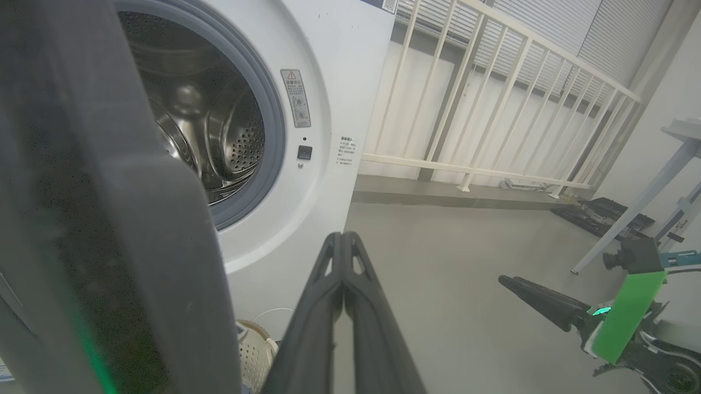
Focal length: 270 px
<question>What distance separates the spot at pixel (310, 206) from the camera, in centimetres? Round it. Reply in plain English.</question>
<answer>In camera coordinates, the spot at pixel (310, 206) has a depth of 45 cm.</answer>
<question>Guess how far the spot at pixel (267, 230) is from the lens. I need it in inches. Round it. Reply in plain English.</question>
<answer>The spot at pixel (267, 230) is at a depth of 18 in.</answer>
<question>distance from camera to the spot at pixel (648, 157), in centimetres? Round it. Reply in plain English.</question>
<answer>Seen from the camera, the spot at pixel (648, 157) lies at a depth of 167 cm.</answer>
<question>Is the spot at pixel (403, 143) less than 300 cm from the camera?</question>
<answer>yes</answer>
